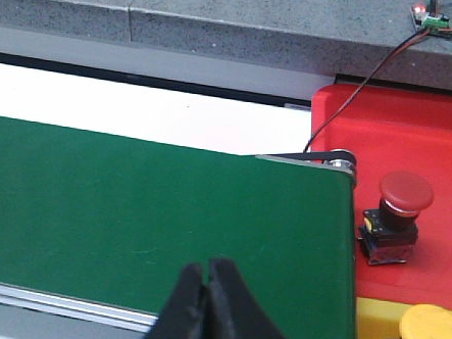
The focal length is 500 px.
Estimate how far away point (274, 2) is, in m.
0.53
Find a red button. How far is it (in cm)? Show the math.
Location: (406, 191)
Endpoints: (381, 191), (433, 191)
Size in the image = 433 - 381 = 52 px
Actual size ~ 3.7 cm
Depth = focal length * actual size / size in the image = 500 * 3.7 / 52 = 35.6 cm
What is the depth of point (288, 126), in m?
0.54
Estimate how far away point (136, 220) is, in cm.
34.7
